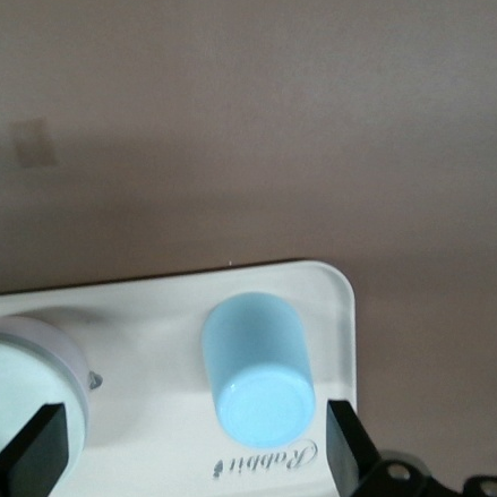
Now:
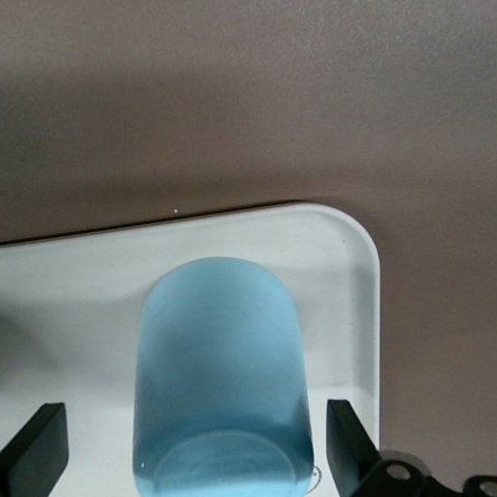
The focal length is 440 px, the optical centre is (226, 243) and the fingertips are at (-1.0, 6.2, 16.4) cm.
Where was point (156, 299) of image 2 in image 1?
[216, 317]
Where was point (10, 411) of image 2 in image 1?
[112, 392]
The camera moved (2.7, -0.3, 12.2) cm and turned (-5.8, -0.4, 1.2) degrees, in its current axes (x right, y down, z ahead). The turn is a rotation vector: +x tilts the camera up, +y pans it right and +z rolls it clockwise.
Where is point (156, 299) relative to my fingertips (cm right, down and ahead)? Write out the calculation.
Same point in image 1: (216, 317)
Lens distortion: small
Corrected for the turn = (216, 317) rotated by (5.8, 0.4, -1.2) degrees = (220, 272)
Parallax in x = 220 - 156 = 64 px
Pixels from centre = 220 - 226 = -6 px
Depth = (focal length * move right - pixels from centre * move ahead) / parallax = (440 * 2.7 - (-6) * 12.2) / 64 = (1188 - (-73.2)) / 64 = 1261.2 / 64 = 19.7 cm
Right of the camera = (x - centre x) * depth / focal length = (156 - 226) * 19.7 / 440 = -3.1 cm
Down from the camera = (y - centre y) * depth / focal length = (299 - 243) * 19.7 / 440 = 2.5 cm
From the fingertips = (right, down, depth) - fingertips = (-3.1, 2.5, 19.7) - (-1.0, 6.2, 16.4) = (-2.1, -3.7, 3.3) cm
Would the fingertips close on that exact spot? no
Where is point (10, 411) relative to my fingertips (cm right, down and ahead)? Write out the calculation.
Same point in image 1: (112, 392)
Lens distortion: small
Corrected for the turn = (112, 392) rotated by (5.8, 0.4, -1.2) degrees = (121, 346)
Parallax in x = 121 - 10 = 111 px
Pixels from centre = 121 - 226 = -105 px
Depth = (focal length * move right - pixels from centre * move ahead) / parallax = (440 * 2.7 - (-105) * 12.2) / 111 = (1188 - (-1281)) / 111 = 2469 / 111 = 22.2 cm
Right of the camera ~ -11.1 cm
Down from the camera ~ 8.6 cm
From the fingertips = (right, down, depth) - fingertips = (-11.1, 8.6, 22.2) - (-1.0, 6.2, 16.4) = (-10.1, 2.4, 5.8) cm
Would the fingertips close on that exact spot? no
